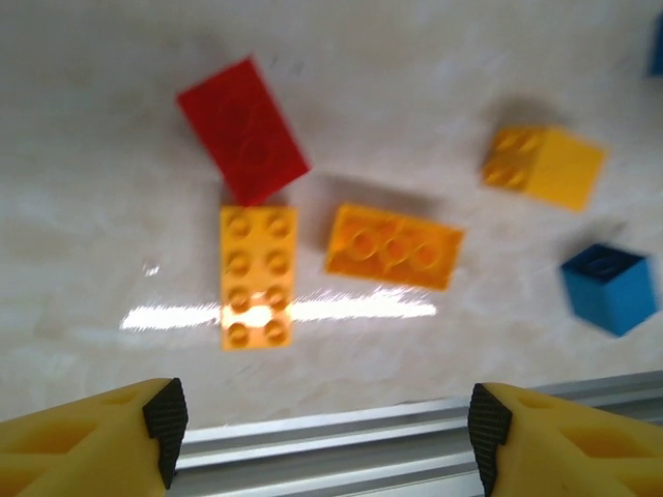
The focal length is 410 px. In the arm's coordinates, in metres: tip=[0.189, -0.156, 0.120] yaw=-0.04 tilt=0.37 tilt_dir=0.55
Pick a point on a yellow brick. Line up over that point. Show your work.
Yellow brick: pixel (259, 235)
Where the gripper would land: (265, 283)
Offset right in the image ≈ -0.002 m
Offset up in the image ≈ 0.021 m
Image right, in the arm's axes = (cos(yaw), sin(yaw)) = (cos(-0.04), sin(-0.04)) = (0.999, -0.040)
Image up, in the arm's axes = (-sin(yaw), cos(yaw)) = (0.040, 0.999)
Move = offset right · image right + offset up · image up = -0.002 · (0.999, -0.040) + 0.021 · (0.040, 0.999) = (-0.001, 0.021) m
New position = tip + move = (0.189, -0.156) + (-0.001, 0.021) = (0.188, -0.135) m
Length of the move = √((-0.001)² + 0.021²) = 0.021 m
Lined up to begin with (within 0.02 m)? 0.021 ≥ 0.02, so no
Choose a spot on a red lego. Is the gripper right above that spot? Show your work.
Red lego: pixel (233, 114)
Where the gripper would land: (265, 283)
Offset right in the image ≈ -0.010 m
Offset up in the image ≈ 0.068 m
Image right, in the arm's axes = (cos(yaw), sin(yaw)) = (cos(-0.04), sin(-0.04)) = (0.999, -0.040)
Image up, in the arm's axes = (-sin(yaw), cos(yaw)) = (0.040, 0.999)
Move = offset right · image right + offset up · image up = -0.010 · (0.999, -0.040) + 0.068 · (0.040, 0.999) = (-0.007, 0.068) m
New position = tip + move = (0.189, -0.156) + (-0.007, 0.068) = (0.182, -0.088) m
Length of the move = √((-0.007)² + 0.068²) = 0.068 m
Lined up (within 0.02 m)? 0.068 ≥ 0.02, so no
